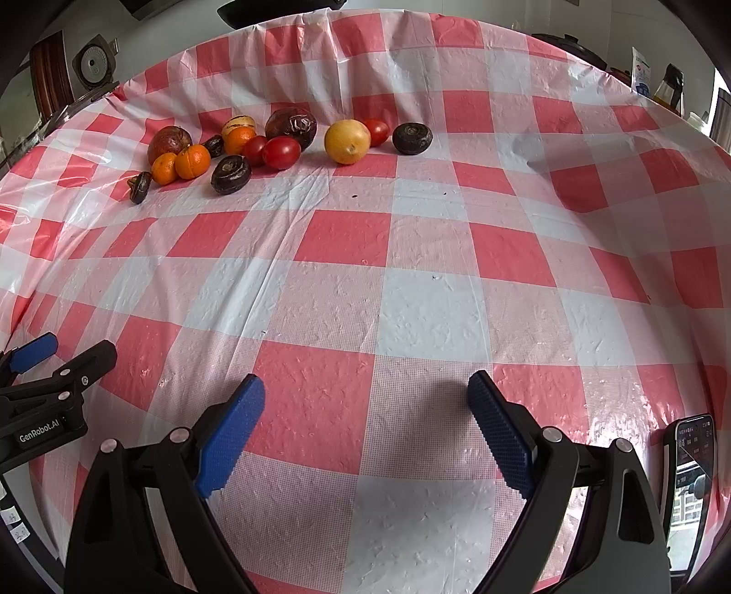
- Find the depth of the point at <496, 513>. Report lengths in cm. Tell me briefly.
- Along the camera's viewing axis, the point at <496, 513> is 8.0cm out.
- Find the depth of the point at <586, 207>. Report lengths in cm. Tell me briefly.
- Along the camera's viewing axis, the point at <586, 207> is 20.5cm out.
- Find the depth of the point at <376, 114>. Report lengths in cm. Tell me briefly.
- Along the camera's viewing axis, the point at <376, 114> is 27.9cm out.
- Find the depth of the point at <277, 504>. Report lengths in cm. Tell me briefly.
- Along the camera's viewing axis, the point at <277, 504> is 8.7cm out.
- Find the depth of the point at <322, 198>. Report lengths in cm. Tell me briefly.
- Along the camera's viewing axis, the point at <322, 198> is 20.5cm out.
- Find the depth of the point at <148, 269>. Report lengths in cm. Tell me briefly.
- Along the camera's viewing axis, the point at <148, 269> is 16.9cm out.
